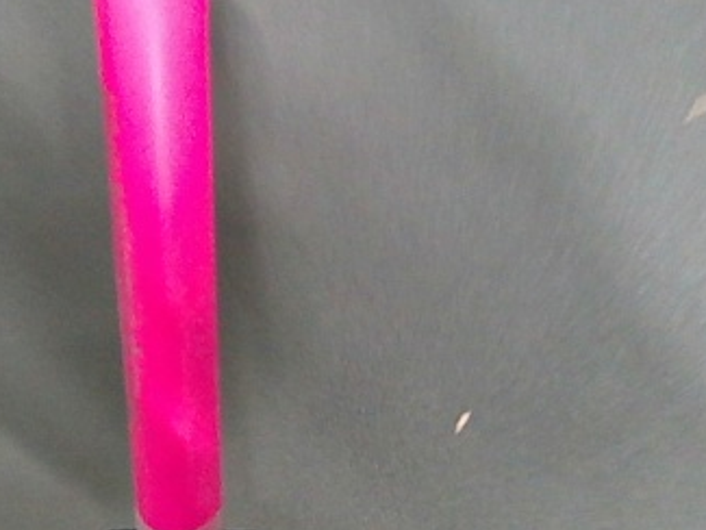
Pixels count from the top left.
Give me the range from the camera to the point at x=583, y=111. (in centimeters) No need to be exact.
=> approx. 15 cm
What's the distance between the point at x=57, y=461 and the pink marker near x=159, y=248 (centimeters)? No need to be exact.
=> approx. 9 cm
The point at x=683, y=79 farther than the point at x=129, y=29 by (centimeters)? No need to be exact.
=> approx. 5 cm
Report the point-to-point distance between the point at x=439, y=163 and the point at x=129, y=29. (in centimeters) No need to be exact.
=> approx. 7 cm
